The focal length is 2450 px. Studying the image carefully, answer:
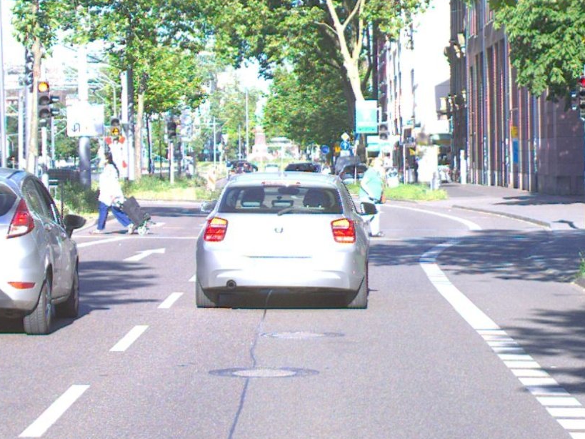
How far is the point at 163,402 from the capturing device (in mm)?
15928

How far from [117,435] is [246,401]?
2173 mm

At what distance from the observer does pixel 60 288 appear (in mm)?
20605

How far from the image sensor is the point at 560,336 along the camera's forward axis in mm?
22053

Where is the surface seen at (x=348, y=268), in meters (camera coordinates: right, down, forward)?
(0.55, 0.49, 24.39)

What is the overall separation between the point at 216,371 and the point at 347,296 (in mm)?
6830

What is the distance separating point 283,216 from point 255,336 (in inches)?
117

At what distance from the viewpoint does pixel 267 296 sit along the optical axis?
82.2ft

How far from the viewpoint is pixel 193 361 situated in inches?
752

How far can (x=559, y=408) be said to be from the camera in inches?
616

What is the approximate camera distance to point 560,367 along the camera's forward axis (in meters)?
18.8

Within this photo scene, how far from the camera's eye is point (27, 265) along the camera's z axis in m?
20.3

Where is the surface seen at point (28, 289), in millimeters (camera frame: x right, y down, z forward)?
(-2205, 576, 20448)

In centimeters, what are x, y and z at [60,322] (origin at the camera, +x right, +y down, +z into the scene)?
(-195, 86, 2060)

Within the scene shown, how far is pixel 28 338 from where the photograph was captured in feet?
69.8
